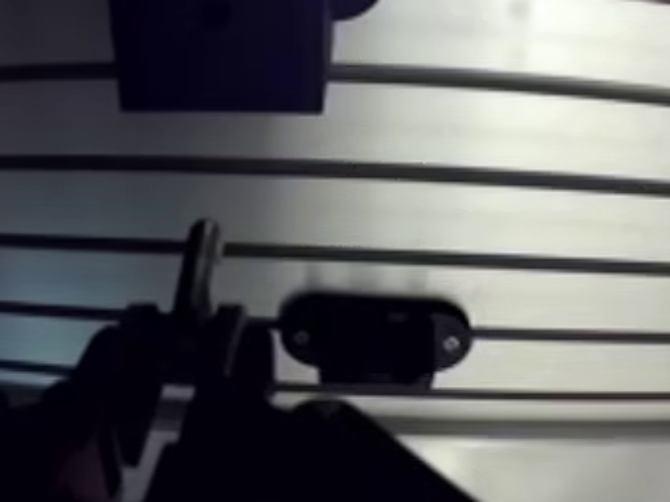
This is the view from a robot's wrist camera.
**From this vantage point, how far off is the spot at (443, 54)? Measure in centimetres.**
Around 32.2 centimetres.

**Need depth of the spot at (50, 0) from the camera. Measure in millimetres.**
Around 313 millimetres.

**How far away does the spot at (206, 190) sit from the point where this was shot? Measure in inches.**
Around 14.6 inches.

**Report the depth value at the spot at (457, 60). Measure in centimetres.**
Around 32.3 centimetres.

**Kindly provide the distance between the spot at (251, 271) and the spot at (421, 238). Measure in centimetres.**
Around 9.1 centimetres.

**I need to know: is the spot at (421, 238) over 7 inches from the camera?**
Yes.

